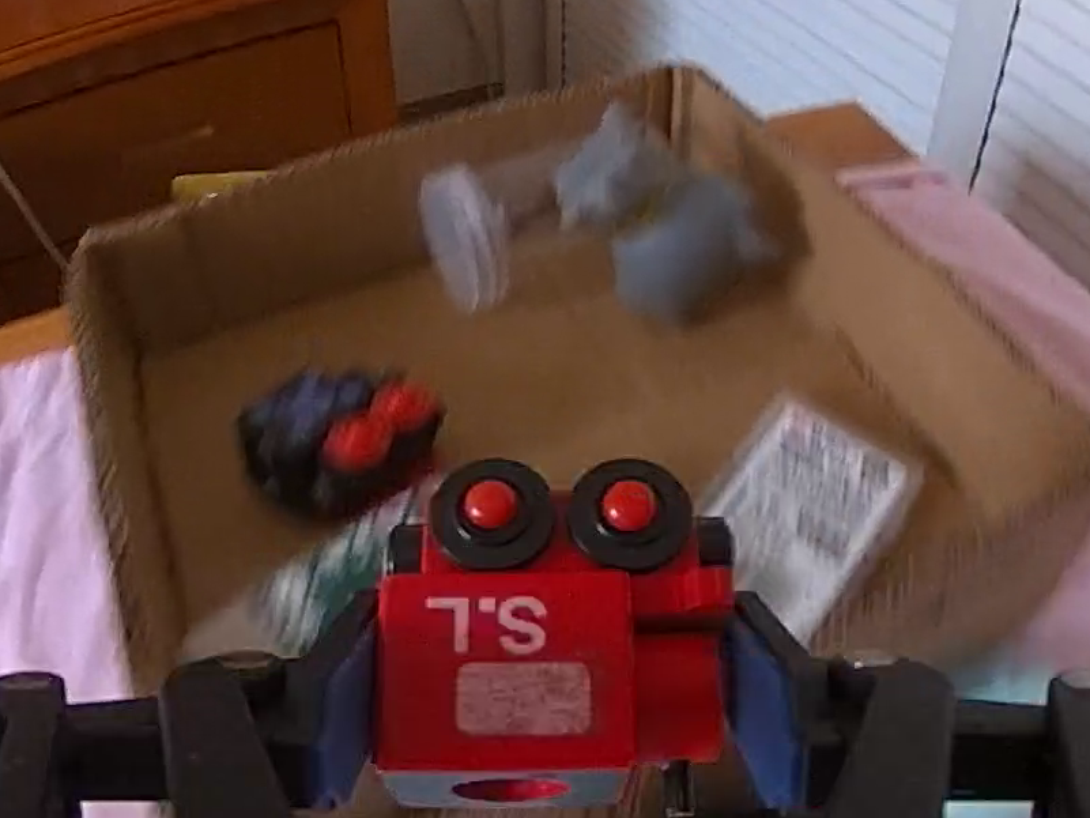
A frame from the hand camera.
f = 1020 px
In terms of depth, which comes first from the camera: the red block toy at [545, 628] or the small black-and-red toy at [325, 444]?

the red block toy

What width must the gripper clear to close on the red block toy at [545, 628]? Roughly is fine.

2 in

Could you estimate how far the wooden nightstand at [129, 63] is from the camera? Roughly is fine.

31 in

